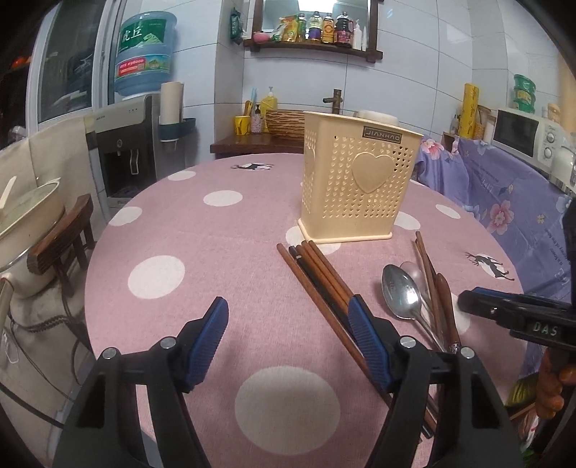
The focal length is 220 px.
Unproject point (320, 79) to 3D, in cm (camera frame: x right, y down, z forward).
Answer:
(18.0, -91.7, 99.4)

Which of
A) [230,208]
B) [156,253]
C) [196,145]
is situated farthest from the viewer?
[196,145]

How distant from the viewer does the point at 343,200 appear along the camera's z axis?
25.2 cm

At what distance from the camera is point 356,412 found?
11.3cm

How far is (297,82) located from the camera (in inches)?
40.02

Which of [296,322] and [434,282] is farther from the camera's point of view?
[434,282]

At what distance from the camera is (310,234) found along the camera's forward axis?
0.909ft

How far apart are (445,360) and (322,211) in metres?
0.210

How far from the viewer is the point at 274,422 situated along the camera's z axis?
10.8 centimetres

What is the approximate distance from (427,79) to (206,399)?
161.8 centimetres

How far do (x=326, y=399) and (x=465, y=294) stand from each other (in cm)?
14.4

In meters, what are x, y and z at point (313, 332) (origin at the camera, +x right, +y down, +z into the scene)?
(0.021, 0.075, 0.172)

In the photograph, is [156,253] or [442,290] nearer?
[442,290]

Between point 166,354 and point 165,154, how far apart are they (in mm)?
918

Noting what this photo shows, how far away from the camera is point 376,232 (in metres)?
0.290

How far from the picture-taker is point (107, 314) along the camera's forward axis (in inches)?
6.07

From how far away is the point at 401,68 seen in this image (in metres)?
0.873
